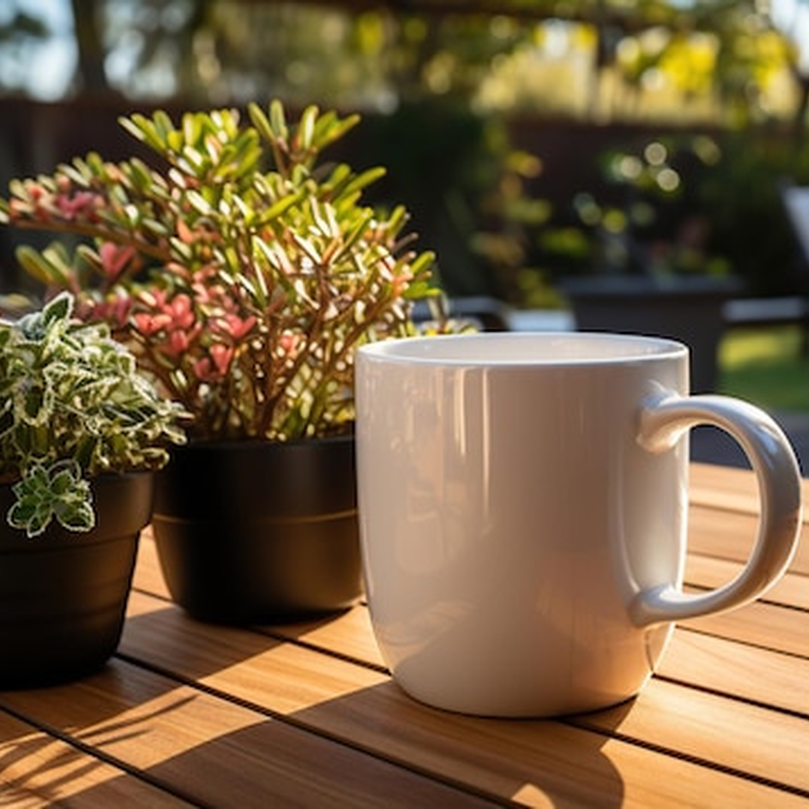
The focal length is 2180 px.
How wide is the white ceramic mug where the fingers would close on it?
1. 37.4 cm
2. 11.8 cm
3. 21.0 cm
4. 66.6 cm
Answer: 2
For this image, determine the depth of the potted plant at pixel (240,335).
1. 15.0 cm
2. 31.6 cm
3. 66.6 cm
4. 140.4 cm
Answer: 3
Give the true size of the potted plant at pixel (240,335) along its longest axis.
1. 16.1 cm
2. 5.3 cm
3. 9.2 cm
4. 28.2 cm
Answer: 1
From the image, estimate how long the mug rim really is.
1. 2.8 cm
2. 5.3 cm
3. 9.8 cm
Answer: 3
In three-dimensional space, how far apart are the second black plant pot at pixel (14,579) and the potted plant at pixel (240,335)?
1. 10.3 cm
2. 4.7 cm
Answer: 1
